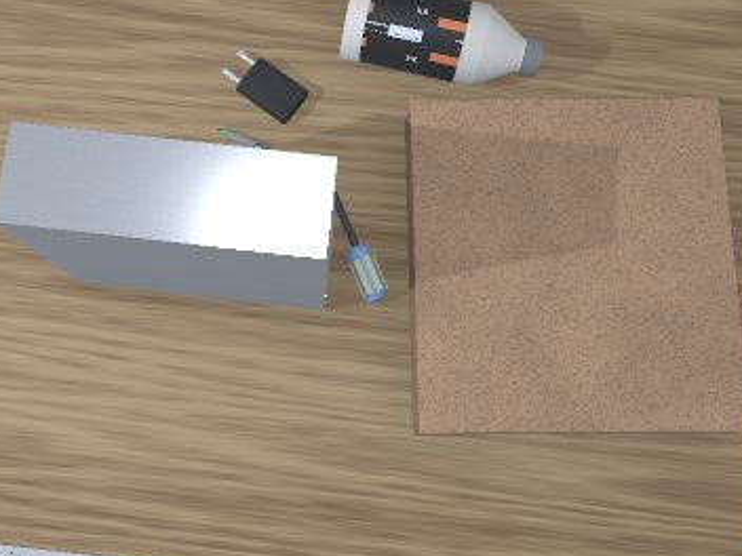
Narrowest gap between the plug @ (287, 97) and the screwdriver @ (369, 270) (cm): 6
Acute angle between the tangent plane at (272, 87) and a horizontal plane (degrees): 1
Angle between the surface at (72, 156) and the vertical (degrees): 90
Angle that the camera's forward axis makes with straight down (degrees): 12
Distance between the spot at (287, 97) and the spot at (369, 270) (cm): 15
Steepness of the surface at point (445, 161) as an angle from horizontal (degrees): 0
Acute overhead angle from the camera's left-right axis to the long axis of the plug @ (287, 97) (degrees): 37
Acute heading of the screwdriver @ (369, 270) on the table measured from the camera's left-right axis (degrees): 67
